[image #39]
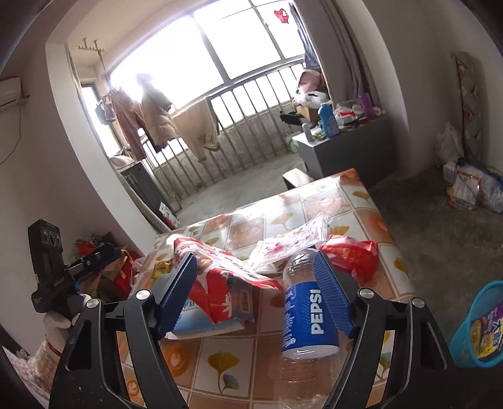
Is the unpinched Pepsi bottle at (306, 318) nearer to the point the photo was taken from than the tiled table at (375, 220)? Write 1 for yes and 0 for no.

1

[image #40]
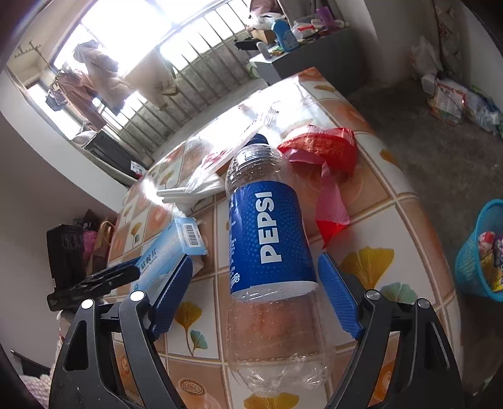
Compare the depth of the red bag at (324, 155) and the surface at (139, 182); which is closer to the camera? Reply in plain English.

In the depth comparison of the red bag at (324, 155) and the surface at (139, 182), the closer one is the red bag at (324, 155).

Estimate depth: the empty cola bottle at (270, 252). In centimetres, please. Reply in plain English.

In this image, the depth of the empty cola bottle at (270, 252) is roughly 10.6 cm.

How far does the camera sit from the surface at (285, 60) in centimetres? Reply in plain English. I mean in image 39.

The camera is separated from the surface at (285, 60) by 177.2 cm.

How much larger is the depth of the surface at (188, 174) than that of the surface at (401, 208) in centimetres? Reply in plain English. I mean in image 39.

The camera's distance to the surface at (188, 174) is greater than its distance to the surface at (401, 208) by 158.5 cm.

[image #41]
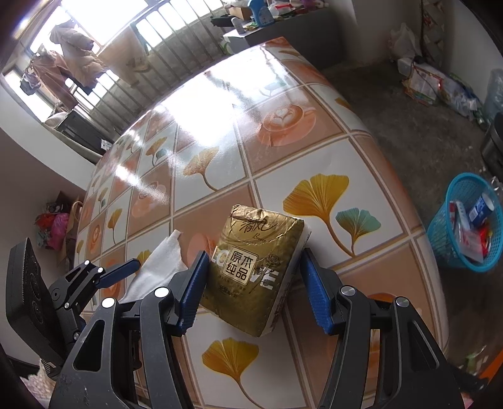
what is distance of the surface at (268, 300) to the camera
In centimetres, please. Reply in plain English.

In camera coordinates, the surface at (268, 300) has a depth of 9.0 cm.

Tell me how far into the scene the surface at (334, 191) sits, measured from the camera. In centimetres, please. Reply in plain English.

The range from the camera to the surface at (334, 191) is 12.9 cm.

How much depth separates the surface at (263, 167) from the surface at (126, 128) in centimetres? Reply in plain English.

Along the optical axis, the surface at (126, 128) is offset behind the surface at (263, 167) by 166.5 cm.

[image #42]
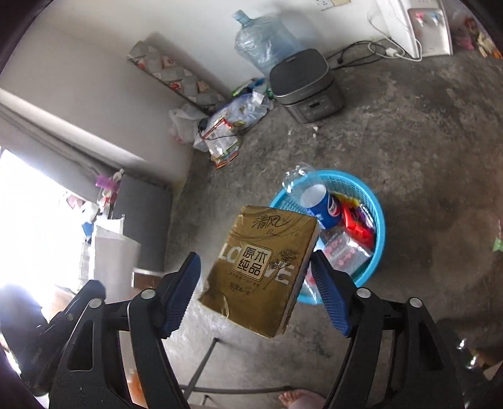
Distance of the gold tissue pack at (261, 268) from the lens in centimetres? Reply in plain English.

Looking through the camera, the gold tissue pack at (261, 268) is about 9.4 cm away.

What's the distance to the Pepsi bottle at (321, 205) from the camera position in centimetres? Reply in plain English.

The distance between the lens and the Pepsi bottle at (321, 205) is 34.3 cm.

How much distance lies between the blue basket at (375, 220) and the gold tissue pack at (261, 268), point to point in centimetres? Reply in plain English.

The real-world distance between the blue basket at (375, 220) and the gold tissue pack at (261, 268) is approximately 27.2 cm.

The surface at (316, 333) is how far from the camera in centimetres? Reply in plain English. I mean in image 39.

The camera sees the surface at (316, 333) at a depth of 14.8 cm.

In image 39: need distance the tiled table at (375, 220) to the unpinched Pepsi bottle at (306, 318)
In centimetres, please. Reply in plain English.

Measured in 3D, the distance from the tiled table at (375, 220) to the unpinched Pepsi bottle at (306, 318) is 23.3 cm.

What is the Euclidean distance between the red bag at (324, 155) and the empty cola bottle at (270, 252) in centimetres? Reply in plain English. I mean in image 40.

The distance separating the red bag at (324, 155) and the empty cola bottle at (270, 252) is roughly 11.0 cm.

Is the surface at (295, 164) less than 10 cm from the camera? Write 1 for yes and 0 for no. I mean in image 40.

0

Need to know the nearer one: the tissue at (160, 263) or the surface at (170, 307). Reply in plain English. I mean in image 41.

In the comparison between the tissue at (160, 263) and the surface at (170, 307), the closer to the camera is the surface at (170, 307).

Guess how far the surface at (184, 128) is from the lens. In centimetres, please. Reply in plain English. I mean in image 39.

The picture puts the surface at (184, 128) at a depth of 199.3 cm.

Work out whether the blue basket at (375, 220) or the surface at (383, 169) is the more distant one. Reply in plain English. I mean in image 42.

Comparing how far the blue basket at (375, 220) and the surface at (383, 169) are from the camera, the farther is the surface at (383, 169).

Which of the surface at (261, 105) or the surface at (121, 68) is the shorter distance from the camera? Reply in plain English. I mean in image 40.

Of the surface at (261, 105) and the surface at (121, 68), the lower depth value goes to the surface at (261, 105).

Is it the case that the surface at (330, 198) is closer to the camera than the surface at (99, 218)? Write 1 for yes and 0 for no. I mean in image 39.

1

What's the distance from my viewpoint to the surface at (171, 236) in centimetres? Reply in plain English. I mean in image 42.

The surface at (171, 236) lies at roughly 110.0 cm from the camera.

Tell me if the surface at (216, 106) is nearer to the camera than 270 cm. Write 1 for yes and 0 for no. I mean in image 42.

1

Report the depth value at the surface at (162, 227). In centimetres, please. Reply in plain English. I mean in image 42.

The camera is separated from the surface at (162, 227) by 111.6 cm.

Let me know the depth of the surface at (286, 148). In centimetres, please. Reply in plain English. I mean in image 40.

The surface at (286, 148) has a depth from the camera of 19.2 cm.

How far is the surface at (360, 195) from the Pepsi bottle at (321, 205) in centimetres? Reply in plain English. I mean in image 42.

The surface at (360, 195) and the Pepsi bottle at (321, 205) sit about 7.8 cm from each other.

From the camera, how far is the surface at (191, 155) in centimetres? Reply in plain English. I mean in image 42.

Looking through the camera, the surface at (191, 155) is about 123.4 cm away.

